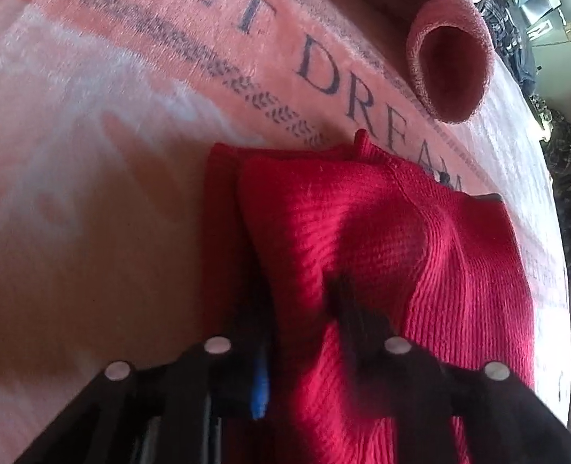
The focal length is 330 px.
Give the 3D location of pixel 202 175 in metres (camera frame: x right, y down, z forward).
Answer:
(-0.032, -0.021, 0.122)

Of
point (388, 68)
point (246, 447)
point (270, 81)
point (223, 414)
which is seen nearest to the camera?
point (223, 414)

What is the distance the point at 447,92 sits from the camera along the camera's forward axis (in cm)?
25.7

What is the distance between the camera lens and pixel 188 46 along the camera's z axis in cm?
12.6

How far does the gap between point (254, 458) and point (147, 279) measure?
0.237ft

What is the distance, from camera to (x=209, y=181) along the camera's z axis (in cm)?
12.0

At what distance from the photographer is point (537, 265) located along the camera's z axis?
455 millimetres

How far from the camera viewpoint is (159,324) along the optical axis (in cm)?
10.1

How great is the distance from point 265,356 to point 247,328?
1.1cm

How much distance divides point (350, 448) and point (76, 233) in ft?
0.378

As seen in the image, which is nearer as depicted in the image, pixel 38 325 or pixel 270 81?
pixel 38 325

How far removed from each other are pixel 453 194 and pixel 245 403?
0.204 meters

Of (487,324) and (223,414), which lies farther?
(487,324)

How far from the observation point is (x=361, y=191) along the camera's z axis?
14.2cm

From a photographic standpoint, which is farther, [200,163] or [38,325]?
[200,163]

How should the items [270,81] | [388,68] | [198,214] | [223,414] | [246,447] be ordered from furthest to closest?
[388,68]
[270,81]
[198,214]
[246,447]
[223,414]

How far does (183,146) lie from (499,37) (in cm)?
129.4

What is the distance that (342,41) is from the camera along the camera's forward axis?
20.8 cm

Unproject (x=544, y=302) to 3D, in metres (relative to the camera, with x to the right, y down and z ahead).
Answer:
(0.470, 0.142, 0.456)

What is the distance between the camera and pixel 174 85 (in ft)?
0.393

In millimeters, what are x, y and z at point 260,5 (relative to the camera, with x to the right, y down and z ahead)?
(-17, -134, 161)

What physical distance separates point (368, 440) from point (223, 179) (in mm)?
112

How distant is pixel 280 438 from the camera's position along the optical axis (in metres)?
0.092
